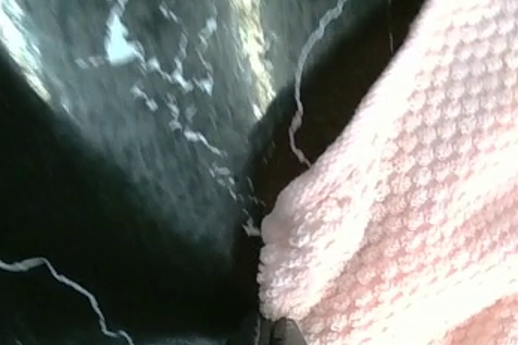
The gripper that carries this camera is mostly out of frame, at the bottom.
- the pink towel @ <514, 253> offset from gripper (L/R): 6.9 centimetres right
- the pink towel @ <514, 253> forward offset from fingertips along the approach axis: 2.8 centimetres
